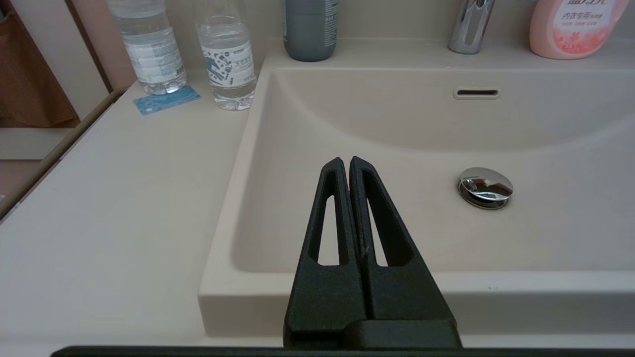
In this picture, how far from the camera is the surface at (152, 274)? In cm, please. Roughly is fine. Return JSON. Answer: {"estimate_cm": 27}
The surface at (609, 20) nearer to the lens than the surface at (32, 295)? Return JSON. Answer: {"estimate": false}
distance from camera to the surface at (497, 295)? In cm, please. Roughly is fine. Return JSON. Answer: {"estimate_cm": 19}
Let me know the depth of the surface at (156, 259). In cm, please. Roughly is fine. Return JSON. Answer: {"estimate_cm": 28}
From the camera, how far is the surface at (32, 278)? In cm, please. Roughly is fine. Return JSON. Answer: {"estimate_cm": 26}
How much distance separates the camera from the surface at (288, 164)? In cm, please. Roughly is fine. Return JSON. Answer: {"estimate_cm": 37}
